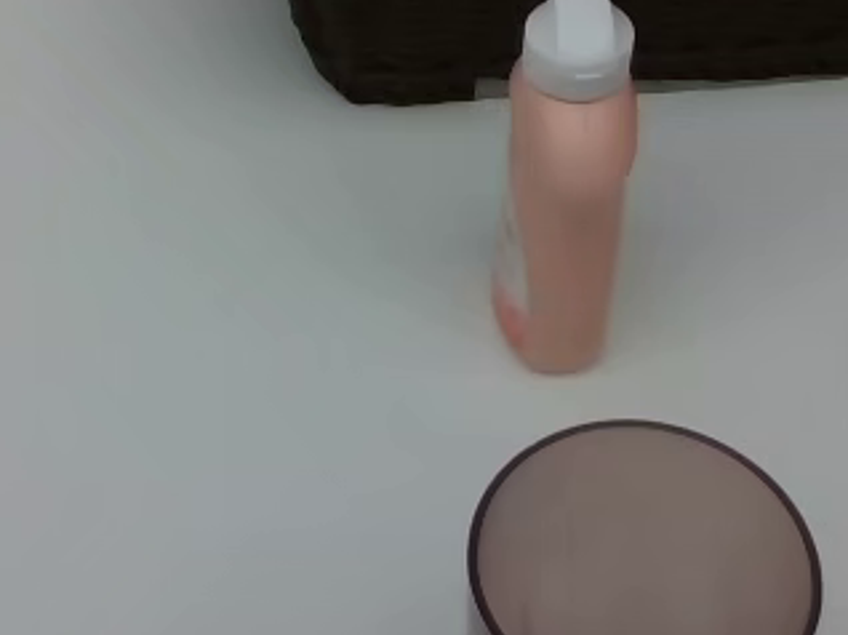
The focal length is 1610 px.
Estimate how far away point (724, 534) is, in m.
0.343
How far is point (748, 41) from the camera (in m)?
0.532
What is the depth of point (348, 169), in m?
0.526
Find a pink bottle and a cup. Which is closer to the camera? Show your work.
Pink bottle: at (572, 92), depth ≈ 40.7 cm
Cup: at (644, 569), depth ≈ 36.9 cm
Compare the depths: 36.9 < 40.7
Answer: cup
